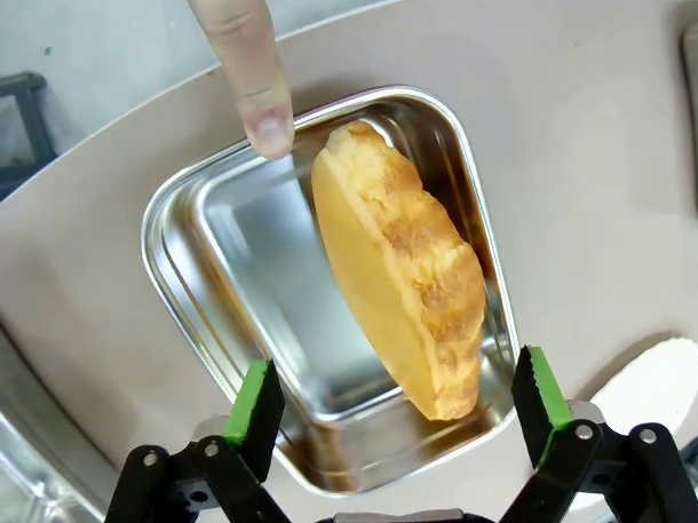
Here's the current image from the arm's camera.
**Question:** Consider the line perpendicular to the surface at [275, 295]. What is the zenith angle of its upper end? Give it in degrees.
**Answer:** 2 deg.

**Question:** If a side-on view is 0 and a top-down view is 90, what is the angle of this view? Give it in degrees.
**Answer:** 66 deg.

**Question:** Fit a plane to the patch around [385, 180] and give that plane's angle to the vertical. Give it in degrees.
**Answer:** 71 deg.

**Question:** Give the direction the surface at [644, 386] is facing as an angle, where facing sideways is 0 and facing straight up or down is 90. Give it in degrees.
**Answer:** 87 deg.

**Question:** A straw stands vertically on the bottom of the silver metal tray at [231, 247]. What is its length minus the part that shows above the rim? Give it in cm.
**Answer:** 5.1 centimeters.

